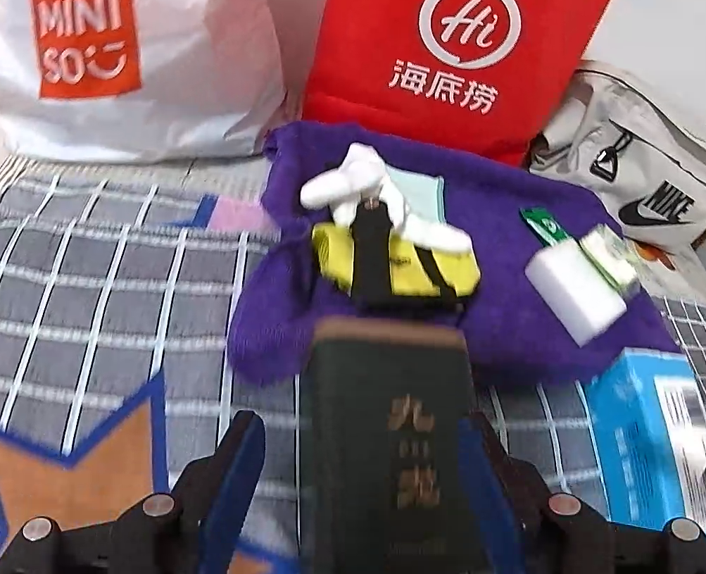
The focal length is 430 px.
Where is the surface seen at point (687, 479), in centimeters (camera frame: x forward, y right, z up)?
(19.6, 21.6, -12.1)

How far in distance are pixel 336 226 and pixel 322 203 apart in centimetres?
1.8

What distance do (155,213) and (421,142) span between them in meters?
0.23

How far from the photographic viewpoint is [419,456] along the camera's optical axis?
16.6 cm

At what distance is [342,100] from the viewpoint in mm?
358

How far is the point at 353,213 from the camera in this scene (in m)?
0.28

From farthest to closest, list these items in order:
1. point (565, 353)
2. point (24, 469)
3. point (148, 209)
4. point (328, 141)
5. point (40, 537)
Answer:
point (328, 141)
point (148, 209)
point (565, 353)
point (24, 469)
point (40, 537)

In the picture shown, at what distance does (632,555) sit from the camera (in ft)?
0.19

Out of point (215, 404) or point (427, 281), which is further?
point (427, 281)

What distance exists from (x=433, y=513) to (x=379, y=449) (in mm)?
34

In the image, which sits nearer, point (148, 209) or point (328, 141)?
point (148, 209)

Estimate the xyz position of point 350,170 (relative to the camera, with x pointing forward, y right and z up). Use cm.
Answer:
(29.0, -0.2, 8.0)

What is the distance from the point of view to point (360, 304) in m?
0.25

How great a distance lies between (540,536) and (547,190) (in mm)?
406

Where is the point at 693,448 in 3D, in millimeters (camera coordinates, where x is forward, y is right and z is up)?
(211, 232, -106)

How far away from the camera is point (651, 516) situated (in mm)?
193

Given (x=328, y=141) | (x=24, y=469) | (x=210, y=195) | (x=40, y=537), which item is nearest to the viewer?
(x=40, y=537)

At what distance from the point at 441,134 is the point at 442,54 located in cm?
8.1

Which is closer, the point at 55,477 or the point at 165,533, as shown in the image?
the point at 165,533

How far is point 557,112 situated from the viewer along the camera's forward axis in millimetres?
405

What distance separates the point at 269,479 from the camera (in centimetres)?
19.8

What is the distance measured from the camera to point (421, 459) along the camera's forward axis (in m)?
0.17

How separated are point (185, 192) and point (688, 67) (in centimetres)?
65.7
